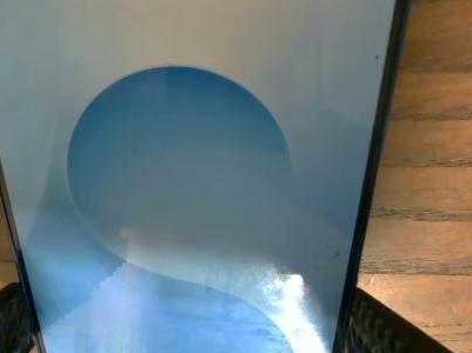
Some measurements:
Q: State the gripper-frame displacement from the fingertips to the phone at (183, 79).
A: 0.0cm left / 5.6cm up / 0.1cm forward
